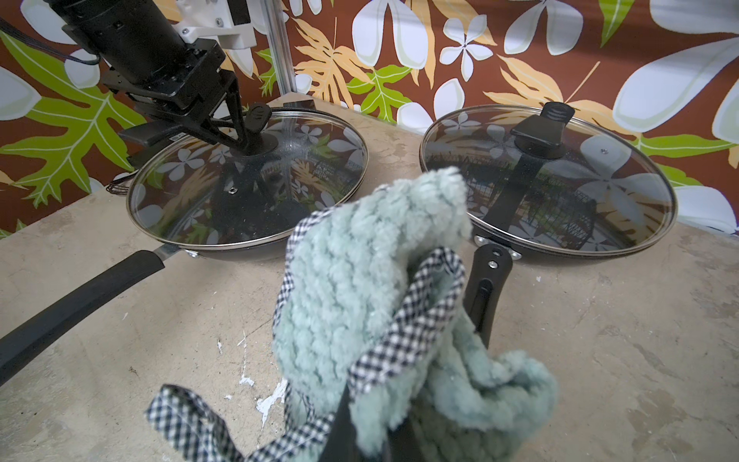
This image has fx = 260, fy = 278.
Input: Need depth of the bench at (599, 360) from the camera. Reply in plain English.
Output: I'd say 0.280 meters.
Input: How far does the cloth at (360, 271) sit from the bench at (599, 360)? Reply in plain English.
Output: That's roughly 0.345 meters.
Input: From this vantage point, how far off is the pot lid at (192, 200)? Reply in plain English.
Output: I'd say 0.329 meters.
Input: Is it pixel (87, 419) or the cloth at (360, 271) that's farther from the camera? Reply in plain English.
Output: My answer is pixel (87, 419).
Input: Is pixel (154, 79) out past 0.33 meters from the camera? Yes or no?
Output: No
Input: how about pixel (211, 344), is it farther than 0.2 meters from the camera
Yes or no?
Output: Yes
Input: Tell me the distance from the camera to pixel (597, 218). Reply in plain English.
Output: Roughly 0.294 meters from the viewpoint.
